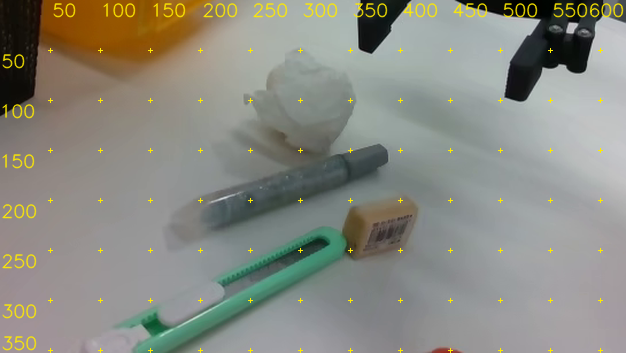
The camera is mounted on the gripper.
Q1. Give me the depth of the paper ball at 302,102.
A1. roughly 34.8 cm

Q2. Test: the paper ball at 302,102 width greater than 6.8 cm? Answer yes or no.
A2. no

